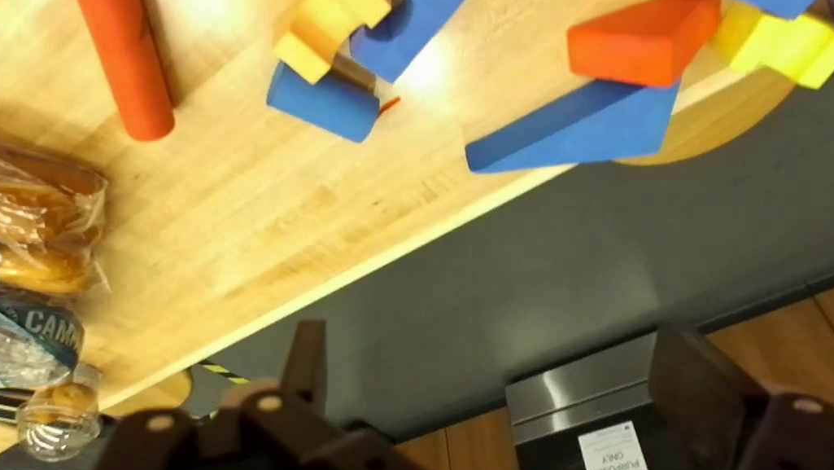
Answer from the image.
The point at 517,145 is 3 cm above the work surface.
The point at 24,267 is 8 cm above the work surface.
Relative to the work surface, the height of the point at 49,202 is 6 cm.
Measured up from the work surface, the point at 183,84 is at 0 cm.
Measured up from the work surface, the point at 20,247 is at 8 cm.
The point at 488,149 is 2 cm above the work surface.
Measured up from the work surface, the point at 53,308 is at 6 cm.
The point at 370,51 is 4 cm above the work surface.
